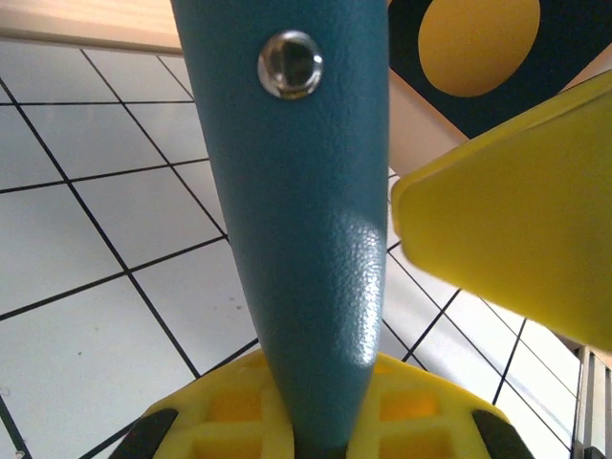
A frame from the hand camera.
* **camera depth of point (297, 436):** 0.057 metres
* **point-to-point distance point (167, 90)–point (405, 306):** 0.396 metres
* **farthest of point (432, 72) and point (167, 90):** point (432, 72)
